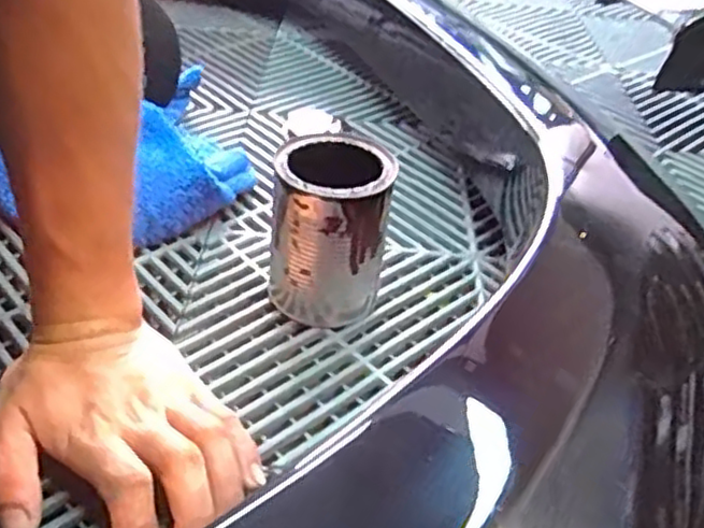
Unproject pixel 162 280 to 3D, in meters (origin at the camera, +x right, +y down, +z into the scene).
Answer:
(-0.129, 0.011, 0.501)

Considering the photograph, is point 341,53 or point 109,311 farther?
point 341,53

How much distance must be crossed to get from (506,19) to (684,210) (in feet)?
1.877

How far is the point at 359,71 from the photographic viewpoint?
78.8cm

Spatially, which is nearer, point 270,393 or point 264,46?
point 270,393

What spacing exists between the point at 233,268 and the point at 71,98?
0.675 ft

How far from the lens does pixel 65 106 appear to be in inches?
13.11

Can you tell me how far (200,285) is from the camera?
499mm

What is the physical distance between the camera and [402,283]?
0.526m

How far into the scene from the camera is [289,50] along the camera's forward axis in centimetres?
83.5

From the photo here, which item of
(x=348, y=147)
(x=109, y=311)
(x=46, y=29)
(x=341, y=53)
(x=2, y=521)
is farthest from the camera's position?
(x=341, y=53)

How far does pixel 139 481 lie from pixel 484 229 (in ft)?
1.109

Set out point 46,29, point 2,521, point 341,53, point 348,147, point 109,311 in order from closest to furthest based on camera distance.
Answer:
point 46,29, point 2,521, point 109,311, point 348,147, point 341,53

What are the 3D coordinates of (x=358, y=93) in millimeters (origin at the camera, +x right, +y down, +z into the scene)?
(6, -178, 762)

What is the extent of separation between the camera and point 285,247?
450mm

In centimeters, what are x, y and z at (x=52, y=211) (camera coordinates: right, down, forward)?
(-15.0, -2.7, 36.3)

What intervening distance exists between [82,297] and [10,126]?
0.096 m

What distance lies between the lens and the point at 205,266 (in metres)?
0.517

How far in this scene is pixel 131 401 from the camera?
0.377m

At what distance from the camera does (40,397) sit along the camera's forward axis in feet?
1.206

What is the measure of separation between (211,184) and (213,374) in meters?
0.147

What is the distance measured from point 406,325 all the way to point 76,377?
212 mm

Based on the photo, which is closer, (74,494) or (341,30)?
(74,494)
